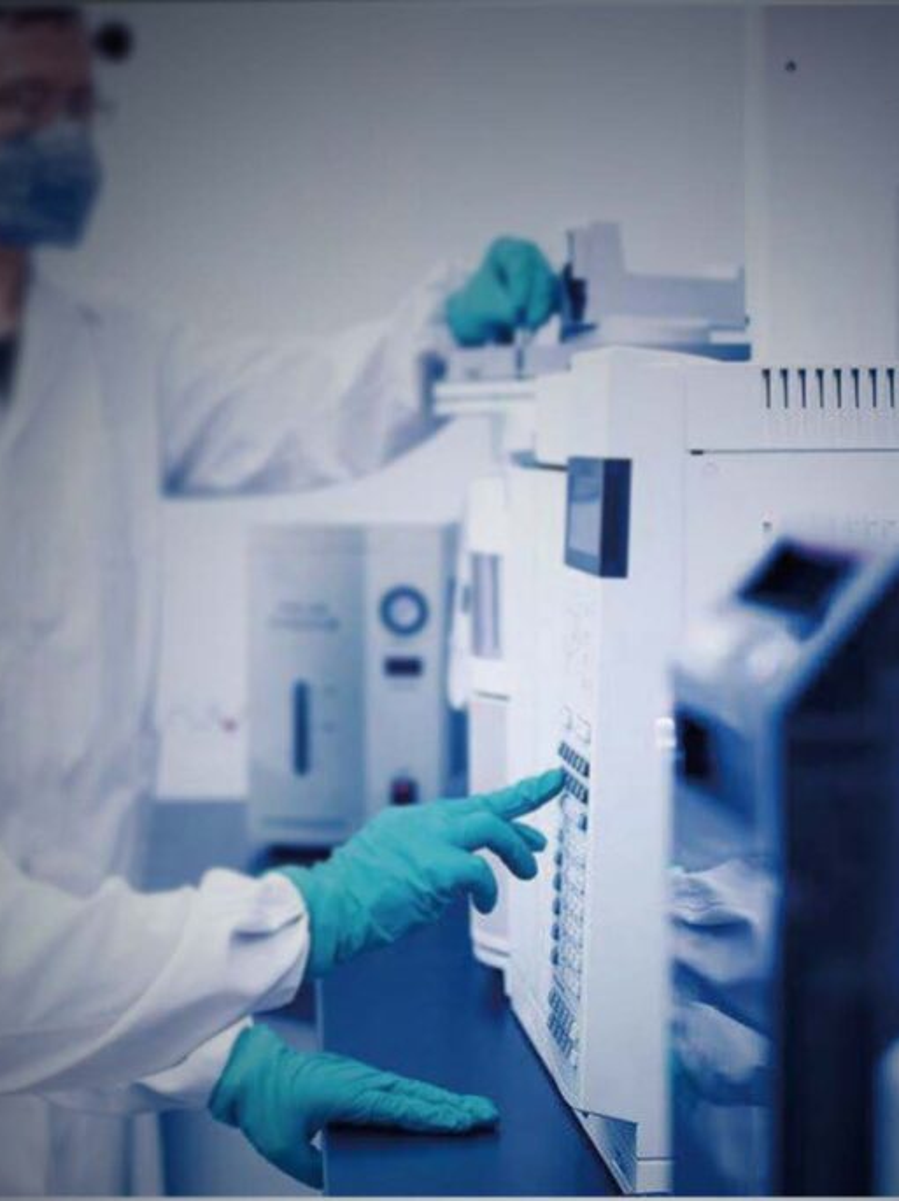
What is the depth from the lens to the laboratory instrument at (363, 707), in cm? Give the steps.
Edges: (329, 523), (329, 848)
Physical span across the line of sight: about 36.6 cm
Apparent span = 848 - 523 = 325 px
Focal length: about 1530 px
Depth = focal length * physical span / apparent span = 1530 * 36.6 / 325 = 172.3 cm
